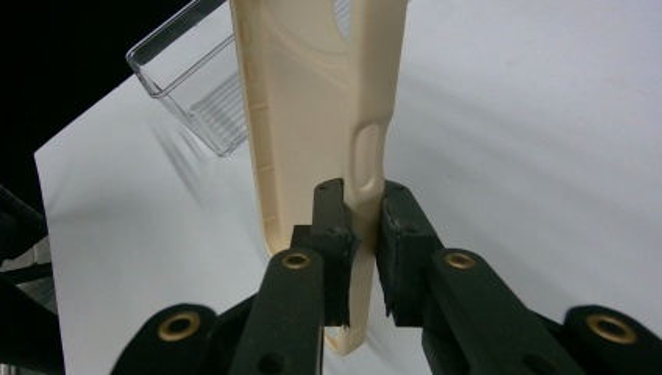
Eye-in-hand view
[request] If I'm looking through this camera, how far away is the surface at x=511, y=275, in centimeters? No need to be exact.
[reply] 16
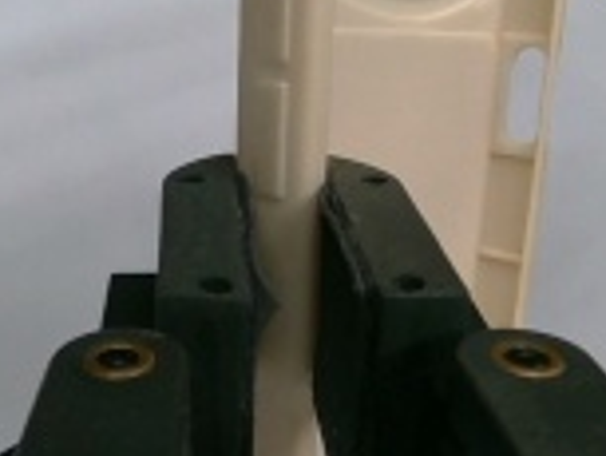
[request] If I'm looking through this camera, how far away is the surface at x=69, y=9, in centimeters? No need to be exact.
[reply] 30
